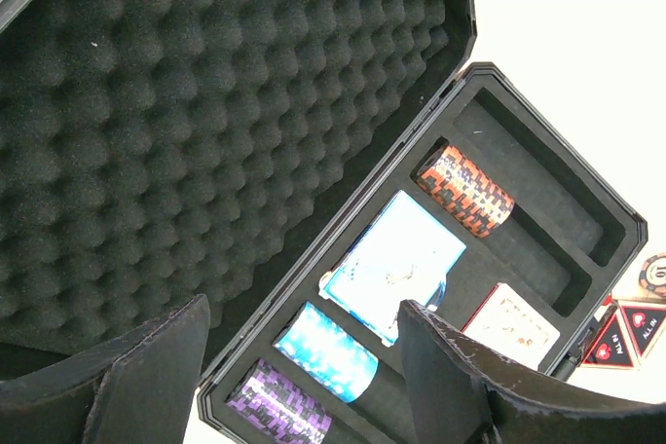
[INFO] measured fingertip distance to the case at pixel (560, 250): 0.272 m
